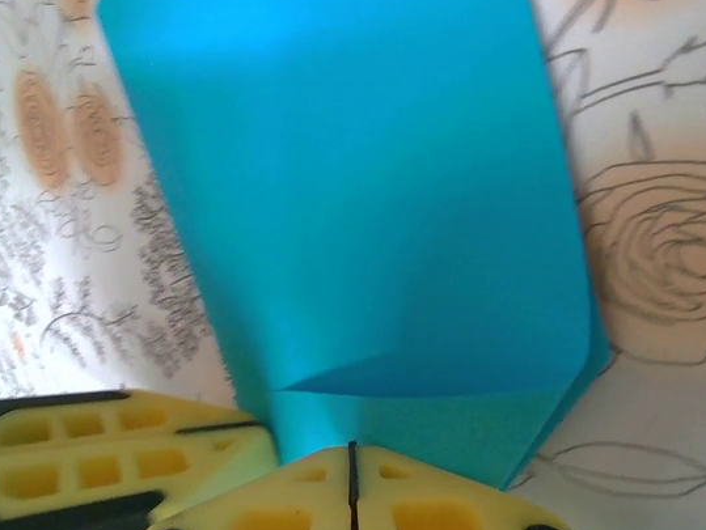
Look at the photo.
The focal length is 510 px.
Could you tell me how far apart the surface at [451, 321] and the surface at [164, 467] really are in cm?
Roughly 7.1 cm.
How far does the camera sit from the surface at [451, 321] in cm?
Roughly 8.4 cm.
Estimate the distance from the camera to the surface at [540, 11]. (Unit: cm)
Roughly 6.4 cm.
